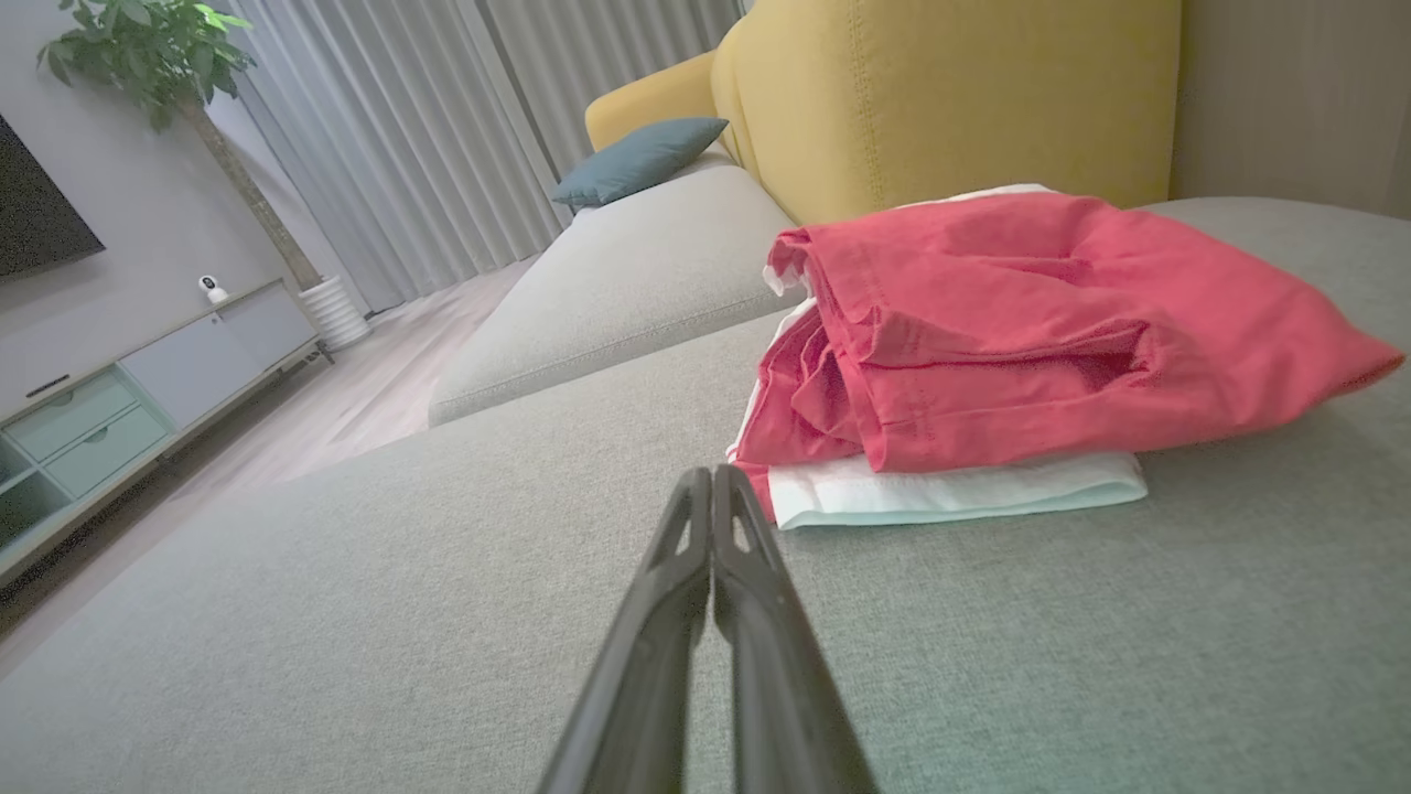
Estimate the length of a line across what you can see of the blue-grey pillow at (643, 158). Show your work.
Actual size ≈ 61.1 cm
Endpoints: (555, 203), (723, 119)
Apparent size = sqrt((723 - 555)^2 + (203 - 119)^2) = 188 px
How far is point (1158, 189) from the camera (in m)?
0.509
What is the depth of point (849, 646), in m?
0.176
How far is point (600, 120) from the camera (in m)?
2.611
